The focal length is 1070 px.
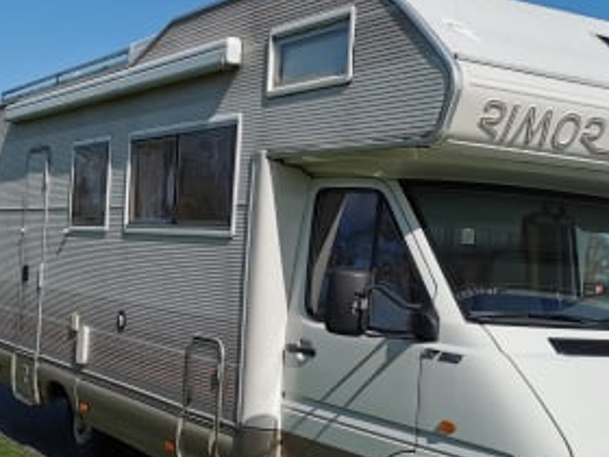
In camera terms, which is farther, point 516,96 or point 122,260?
point 122,260

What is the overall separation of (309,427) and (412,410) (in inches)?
34.4

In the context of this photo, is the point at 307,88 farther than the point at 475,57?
Yes

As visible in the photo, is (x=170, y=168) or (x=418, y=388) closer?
(x=418, y=388)

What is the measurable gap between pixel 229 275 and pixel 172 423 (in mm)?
1108

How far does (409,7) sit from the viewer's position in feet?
16.1

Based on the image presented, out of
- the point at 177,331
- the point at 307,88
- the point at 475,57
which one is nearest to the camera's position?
the point at 475,57

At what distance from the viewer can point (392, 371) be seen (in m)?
4.96

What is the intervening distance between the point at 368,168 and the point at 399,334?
870mm

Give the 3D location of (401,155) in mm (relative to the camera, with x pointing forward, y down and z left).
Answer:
(4972, -335, -450)

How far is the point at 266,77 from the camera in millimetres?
5965

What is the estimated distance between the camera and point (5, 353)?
9642mm

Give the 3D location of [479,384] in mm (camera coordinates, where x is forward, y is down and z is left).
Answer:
(4433, 653, -735)

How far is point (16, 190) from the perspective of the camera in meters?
9.64

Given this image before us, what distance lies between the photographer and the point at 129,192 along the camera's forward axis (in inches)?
294

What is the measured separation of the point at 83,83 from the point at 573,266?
4.44 metres

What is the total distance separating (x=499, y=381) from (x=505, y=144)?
1080mm

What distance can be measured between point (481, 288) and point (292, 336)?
4.08 ft

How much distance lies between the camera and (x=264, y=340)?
579cm

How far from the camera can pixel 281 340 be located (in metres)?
5.80

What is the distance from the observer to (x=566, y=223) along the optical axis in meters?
5.46

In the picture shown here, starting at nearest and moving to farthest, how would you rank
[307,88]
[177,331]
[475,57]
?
[475,57]
[307,88]
[177,331]

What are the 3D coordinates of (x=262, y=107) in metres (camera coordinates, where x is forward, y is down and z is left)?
(5.99, -0.67, 0.23)
